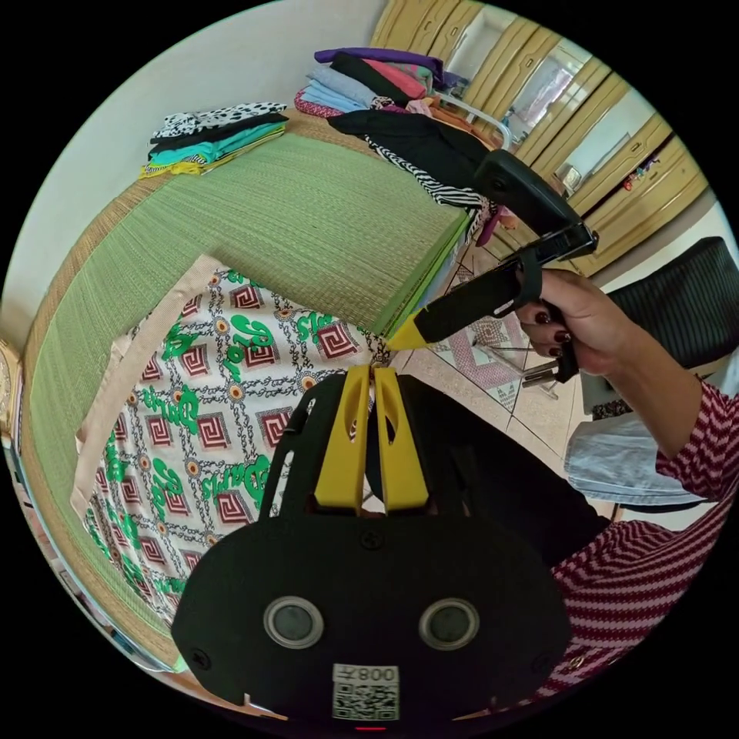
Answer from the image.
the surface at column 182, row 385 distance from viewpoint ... 24.0 cm
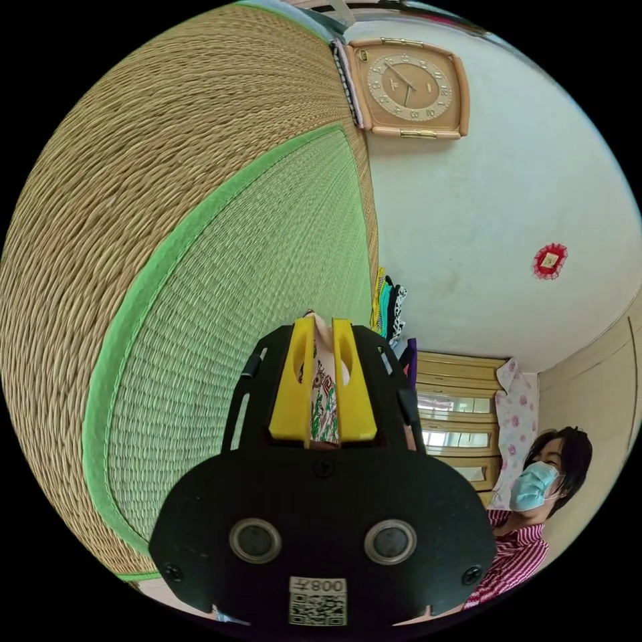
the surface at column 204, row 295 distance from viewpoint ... 11.7 cm
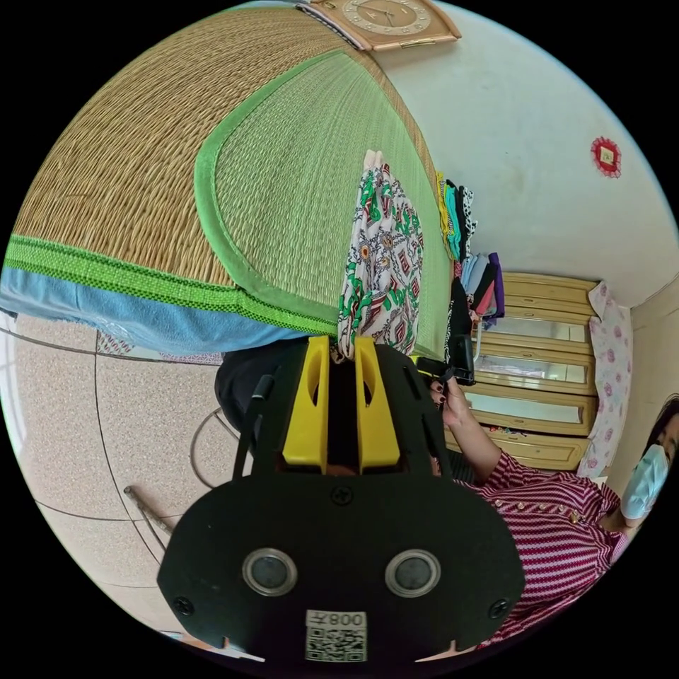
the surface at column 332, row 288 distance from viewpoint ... 22.6 cm
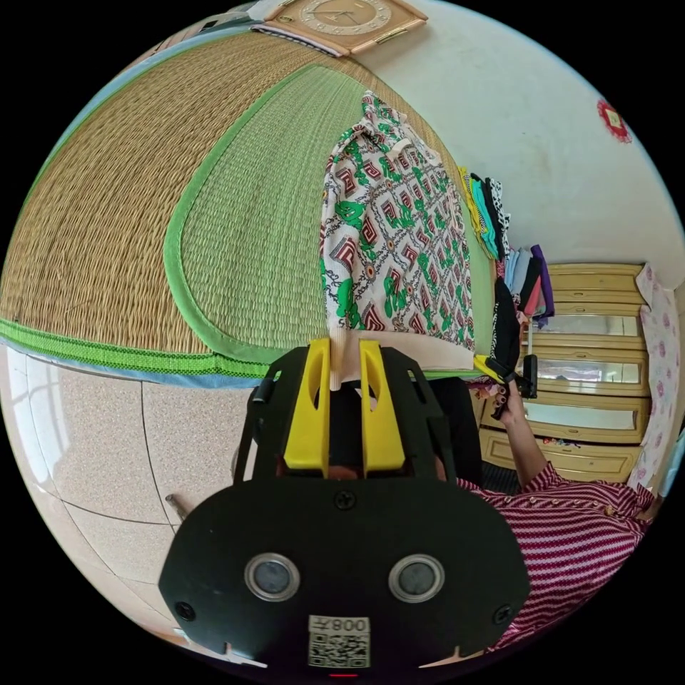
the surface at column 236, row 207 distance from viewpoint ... 16.6 cm
